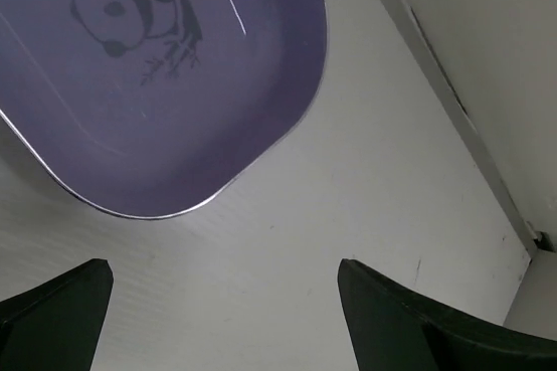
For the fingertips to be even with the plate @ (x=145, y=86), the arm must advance 70 millimeters.
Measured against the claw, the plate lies left.
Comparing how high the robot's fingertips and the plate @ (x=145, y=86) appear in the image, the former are lower.
